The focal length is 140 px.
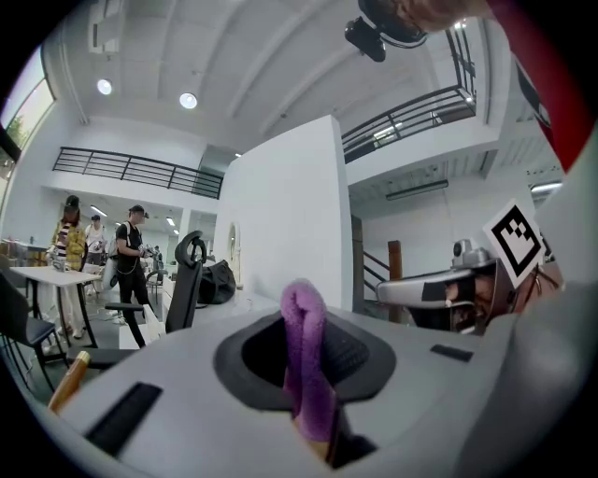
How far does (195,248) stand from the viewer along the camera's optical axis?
23.79 inches

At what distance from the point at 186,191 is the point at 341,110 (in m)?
5.218

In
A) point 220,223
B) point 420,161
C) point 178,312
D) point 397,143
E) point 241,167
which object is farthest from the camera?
point 220,223

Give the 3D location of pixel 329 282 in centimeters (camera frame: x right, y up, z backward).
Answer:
(14.0, -21.5, -65.1)

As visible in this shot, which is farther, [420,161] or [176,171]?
[176,171]

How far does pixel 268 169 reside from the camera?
136.0cm

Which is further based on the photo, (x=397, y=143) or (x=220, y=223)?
(x=220, y=223)

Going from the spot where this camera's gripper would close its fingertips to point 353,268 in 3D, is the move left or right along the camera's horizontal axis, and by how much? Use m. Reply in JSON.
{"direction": "right", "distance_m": 0.264}

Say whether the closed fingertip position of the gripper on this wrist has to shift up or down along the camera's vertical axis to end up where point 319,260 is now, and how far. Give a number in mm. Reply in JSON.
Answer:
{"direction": "down", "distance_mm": 68}

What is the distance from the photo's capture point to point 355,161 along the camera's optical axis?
2.135m

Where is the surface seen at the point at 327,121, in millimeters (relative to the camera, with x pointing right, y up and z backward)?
(187, 797, -799)

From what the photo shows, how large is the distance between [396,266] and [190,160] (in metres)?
5.536

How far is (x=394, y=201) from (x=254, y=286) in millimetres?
3196

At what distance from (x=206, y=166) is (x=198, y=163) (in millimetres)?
480

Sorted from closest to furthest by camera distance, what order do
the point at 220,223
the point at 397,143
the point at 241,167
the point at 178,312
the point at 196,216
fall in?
the point at 178,312, the point at 397,143, the point at 241,167, the point at 220,223, the point at 196,216

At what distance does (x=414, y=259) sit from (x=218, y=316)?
3213mm

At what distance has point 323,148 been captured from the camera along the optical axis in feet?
2.610

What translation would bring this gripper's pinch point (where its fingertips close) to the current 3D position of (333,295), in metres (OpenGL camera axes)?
(0.146, -0.219, -0.515)

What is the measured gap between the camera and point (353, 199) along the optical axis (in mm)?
3205

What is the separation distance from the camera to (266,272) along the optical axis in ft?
3.624

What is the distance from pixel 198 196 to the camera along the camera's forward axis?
11.022 ft

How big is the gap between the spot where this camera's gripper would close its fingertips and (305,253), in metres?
0.694

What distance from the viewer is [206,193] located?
3582 millimetres

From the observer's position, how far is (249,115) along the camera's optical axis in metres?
3.779

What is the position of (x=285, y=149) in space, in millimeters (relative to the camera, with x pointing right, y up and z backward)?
(-135, 805, -1164)

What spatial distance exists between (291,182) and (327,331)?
1.040m

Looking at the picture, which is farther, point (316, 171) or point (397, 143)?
point (397, 143)
